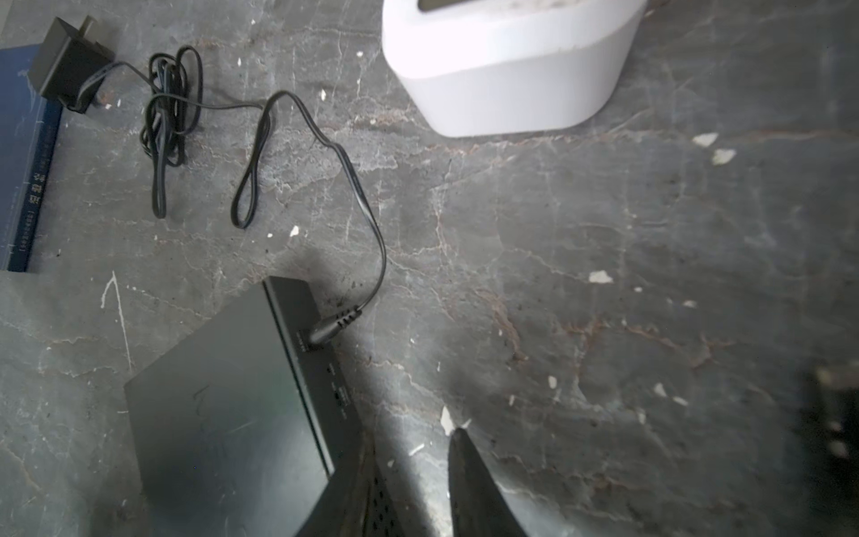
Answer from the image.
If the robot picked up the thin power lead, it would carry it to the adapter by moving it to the left in the frame.
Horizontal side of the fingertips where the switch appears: left
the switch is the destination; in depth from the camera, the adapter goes closer
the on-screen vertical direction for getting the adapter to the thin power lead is down
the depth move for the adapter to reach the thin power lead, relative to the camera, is closer
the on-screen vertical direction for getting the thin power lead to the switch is down
